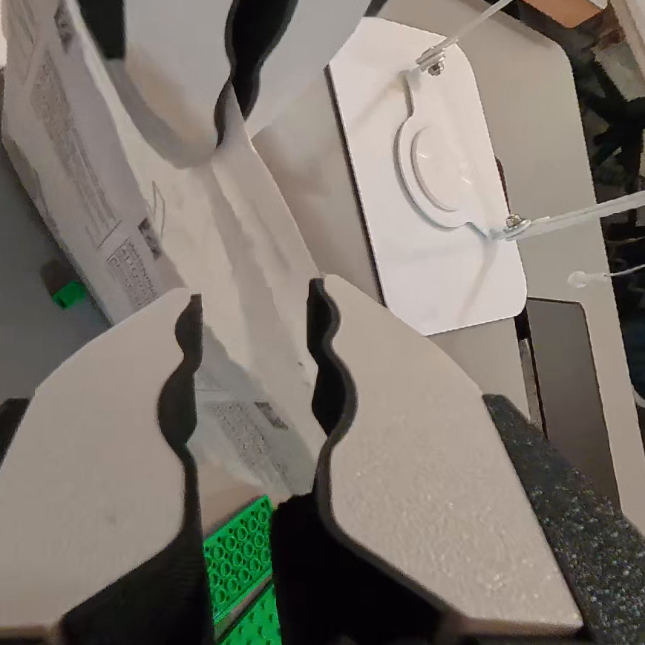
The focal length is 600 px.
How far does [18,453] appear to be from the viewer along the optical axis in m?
0.079

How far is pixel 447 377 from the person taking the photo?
0.101 meters

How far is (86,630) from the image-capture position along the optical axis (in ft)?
0.199

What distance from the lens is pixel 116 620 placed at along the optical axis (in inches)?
2.51

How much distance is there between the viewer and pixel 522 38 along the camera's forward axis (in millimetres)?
586

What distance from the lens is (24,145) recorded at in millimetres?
208

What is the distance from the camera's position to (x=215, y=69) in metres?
0.122

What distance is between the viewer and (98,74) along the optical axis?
0.142 meters

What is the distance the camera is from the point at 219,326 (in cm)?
15.2
